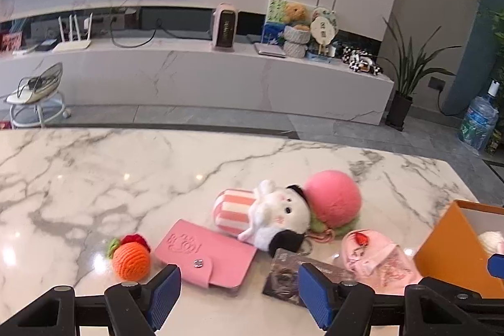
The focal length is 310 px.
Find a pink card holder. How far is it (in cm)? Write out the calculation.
Position in the image: (208, 257)
Edge pixels: (161, 241), (246, 273)
Size in the image = √((246 − 161)² + (273 − 241)²) = 91 px
True size ≈ 10.1 cm
Distance from the camera = focal length × true size / size in the image = 310 × 10.1 / 91 = 34.4 cm
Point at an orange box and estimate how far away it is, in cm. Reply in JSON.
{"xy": [451, 255], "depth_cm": 31.8}
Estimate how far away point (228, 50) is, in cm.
138.8
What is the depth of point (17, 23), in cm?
121.9
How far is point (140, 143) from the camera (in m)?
0.514
